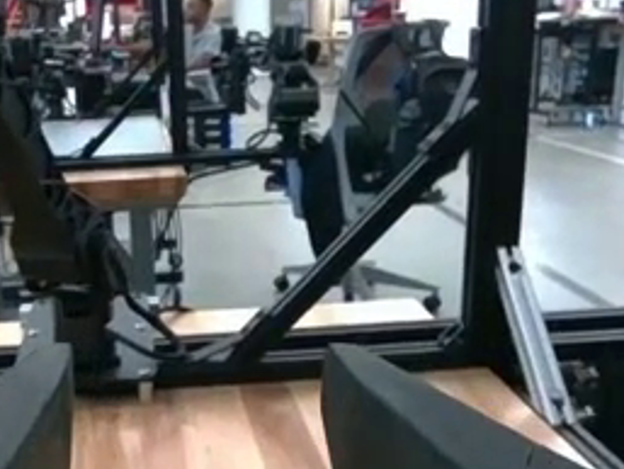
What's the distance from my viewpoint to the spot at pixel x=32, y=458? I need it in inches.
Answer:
3 in
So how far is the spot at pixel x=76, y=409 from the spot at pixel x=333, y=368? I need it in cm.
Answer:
61 cm
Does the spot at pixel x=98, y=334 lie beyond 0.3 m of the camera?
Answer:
Yes
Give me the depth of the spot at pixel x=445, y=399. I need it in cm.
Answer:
9 cm
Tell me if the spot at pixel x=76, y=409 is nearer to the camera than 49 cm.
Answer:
No
